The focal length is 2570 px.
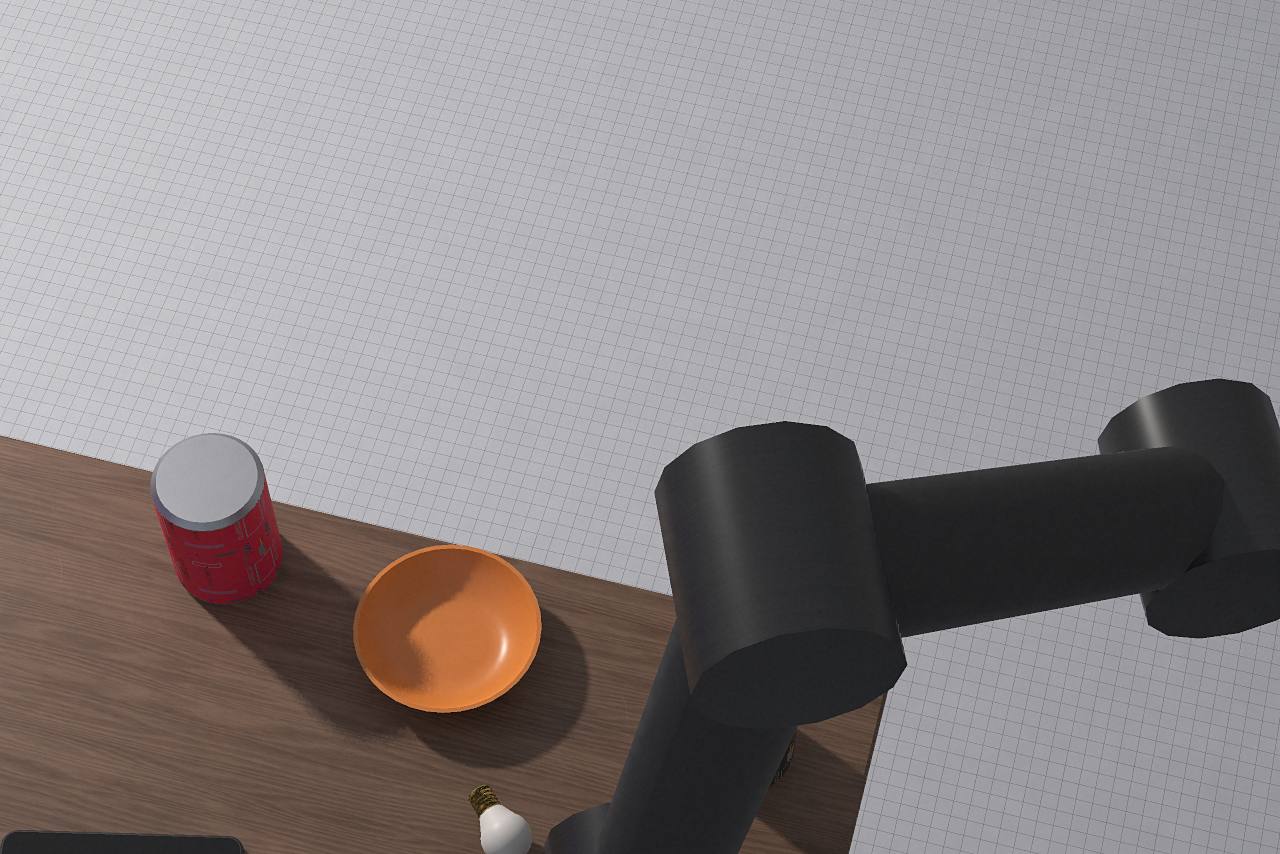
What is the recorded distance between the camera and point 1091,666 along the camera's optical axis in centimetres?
263.5

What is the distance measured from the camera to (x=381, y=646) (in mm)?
1718

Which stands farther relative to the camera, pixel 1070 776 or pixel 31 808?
pixel 1070 776

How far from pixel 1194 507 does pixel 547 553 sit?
1.416m

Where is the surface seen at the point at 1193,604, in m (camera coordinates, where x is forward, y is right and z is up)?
(1.390, 0.299, -0.096)

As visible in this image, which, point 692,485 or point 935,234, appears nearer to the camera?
point 692,485

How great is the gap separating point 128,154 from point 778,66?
2.518ft

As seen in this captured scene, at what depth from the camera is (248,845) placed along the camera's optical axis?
1655 millimetres

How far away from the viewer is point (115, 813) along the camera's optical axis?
5.468ft

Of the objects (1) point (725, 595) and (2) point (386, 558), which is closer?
(1) point (725, 595)

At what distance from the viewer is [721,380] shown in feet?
9.242

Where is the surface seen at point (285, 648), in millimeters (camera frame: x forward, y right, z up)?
(1729, -238, -149)

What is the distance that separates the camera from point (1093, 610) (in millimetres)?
2669

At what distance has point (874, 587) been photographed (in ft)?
3.780

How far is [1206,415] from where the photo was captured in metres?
1.390

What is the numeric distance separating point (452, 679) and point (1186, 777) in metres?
1.104

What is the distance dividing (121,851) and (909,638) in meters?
1.178
